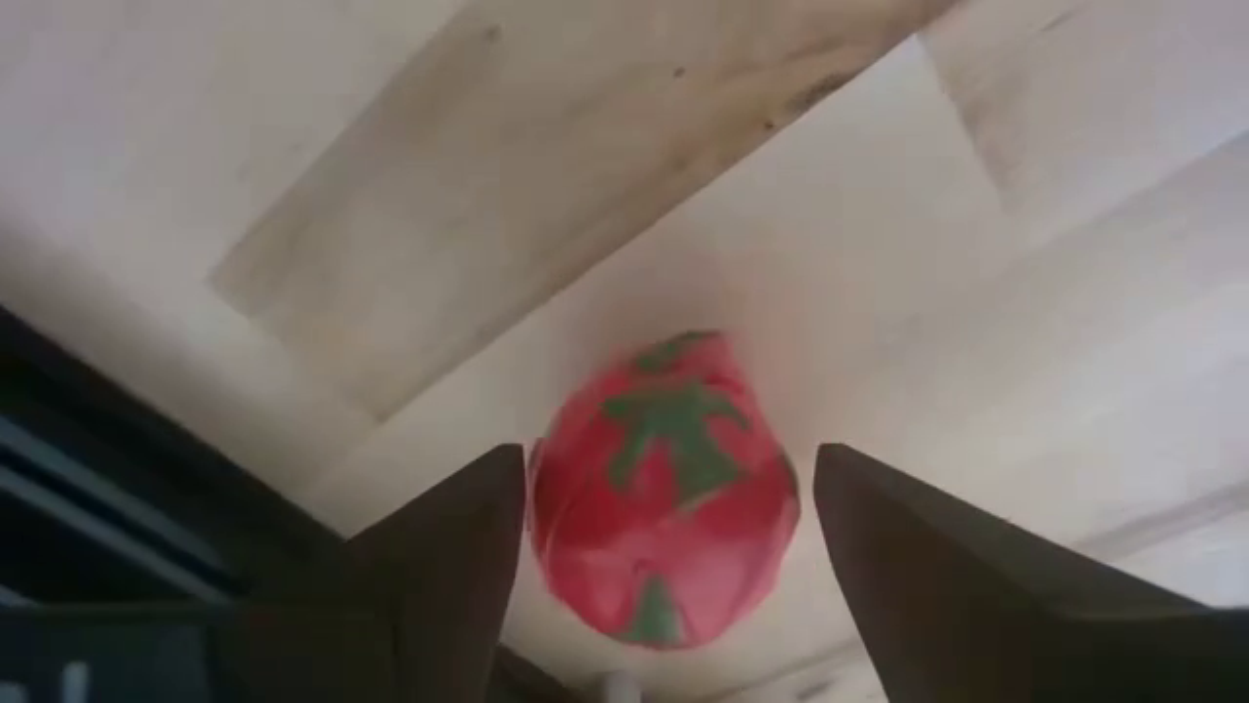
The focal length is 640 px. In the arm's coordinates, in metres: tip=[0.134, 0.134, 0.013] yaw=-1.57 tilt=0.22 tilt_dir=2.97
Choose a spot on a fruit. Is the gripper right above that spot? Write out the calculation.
Fruit: pixel (568, 528)
Spot straight below the gripper: (681, 463)
Error right in the image ~ -0.017 m
Error up in the image ~ 0.004 m
Image right, in the arm's axes = (cos(yaw), sin(yaw)) = (cos(-1.57), sin(-1.57)) = (0.001, -1.000)
Image up, in the arm's axes = (-sin(yaw), cos(yaw)) = (1.000, 0.001)
Move = error right * image right + error up * image up = -0.017 * (0.001, -1.000) + 0.004 * (1.000, 0.001) = (0.004, 0.017) m
Target = tip + move = (0.134, 0.134) + (0.004, 0.017) = (0.138, 0.151) m
Length of the move = sqrt(0.004**2 + 0.017**2) = 0.017 m
Lined up (within 0.02 m)? 0.017 < 0.02, so yes
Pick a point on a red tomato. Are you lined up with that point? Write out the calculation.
Red tomato: pixel (664, 512)
Spot straight below the gripper: (681, 463)
Error right in the image ~ -0.004 m
Error up in the image ~ 0.008 m, ignoring height (the point only appears below the landing spot because of the viewpoint)
Image right, in the arm's axes = (cos(yaw), sin(yaw)) = (cos(-1.57), sin(-1.57)) = (0.001, -1.000)
Image up, in the arm's axes = (-sin(yaw), cos(yaw)) = (1.000, 0.001)
Move = error right * image right + error up * image up = -0.004 * (0.001, -1.000) + 0.008 * (1.000, 0.001) = (0.008, 0.004) m
Target = tip + move = (0.134, 0.134) + (0.008, 0.004) = (0.142, 0.138) m
Length of the move = sqrt(0.008**2 + 0.004**2) = 0.009 m
Lined up (within 0.02 m)? 0.009 < 0.02, so yes
